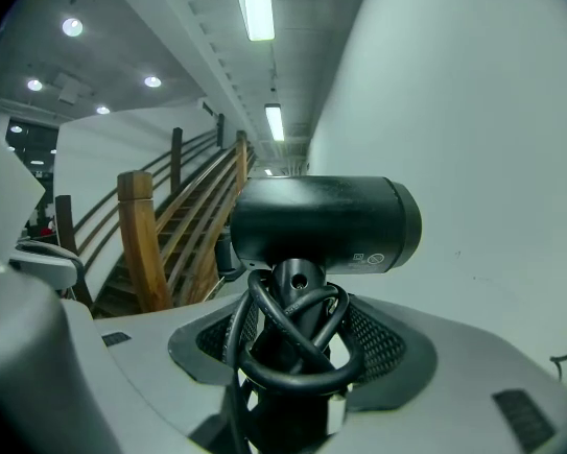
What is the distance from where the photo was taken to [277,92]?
1.716 meters

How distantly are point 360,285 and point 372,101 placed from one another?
37.16 inches

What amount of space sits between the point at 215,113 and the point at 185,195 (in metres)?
4.318

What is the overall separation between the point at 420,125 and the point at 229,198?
2.373 metres

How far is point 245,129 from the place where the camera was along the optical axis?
2497 mm

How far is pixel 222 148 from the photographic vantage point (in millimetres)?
4374

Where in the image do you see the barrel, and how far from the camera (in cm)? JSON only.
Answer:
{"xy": [323, 224], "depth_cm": 9.0}

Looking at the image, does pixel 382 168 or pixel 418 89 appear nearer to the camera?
pixel 418 89

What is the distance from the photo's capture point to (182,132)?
8.686 feet

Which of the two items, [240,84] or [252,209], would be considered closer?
[252,209]

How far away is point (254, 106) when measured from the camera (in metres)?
2.065

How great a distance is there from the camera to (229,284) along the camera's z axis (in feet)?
6.873

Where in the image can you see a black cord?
(282, 347)

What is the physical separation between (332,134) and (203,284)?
2.011 m

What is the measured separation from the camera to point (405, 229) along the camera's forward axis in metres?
0.080

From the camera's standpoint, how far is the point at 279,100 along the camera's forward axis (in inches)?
75.44

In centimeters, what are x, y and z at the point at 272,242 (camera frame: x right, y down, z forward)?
(-0.7, 1.0, 9.8)

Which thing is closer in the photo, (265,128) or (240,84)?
(240,84)

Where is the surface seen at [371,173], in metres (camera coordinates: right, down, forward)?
(0.403, -0.246, 0.635)
